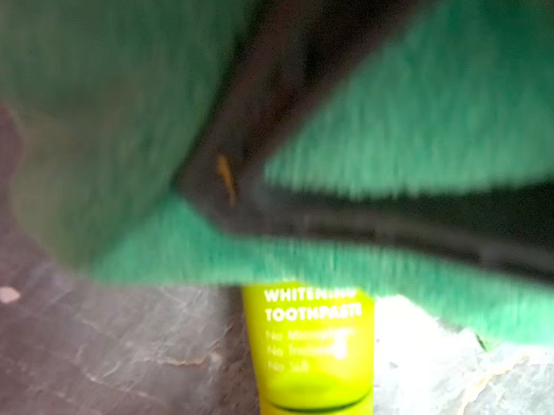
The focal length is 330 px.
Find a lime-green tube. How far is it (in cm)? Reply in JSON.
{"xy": [309, 326], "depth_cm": 7.4}
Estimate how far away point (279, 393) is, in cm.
7.8
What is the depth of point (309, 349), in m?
0.075
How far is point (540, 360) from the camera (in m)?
0.114
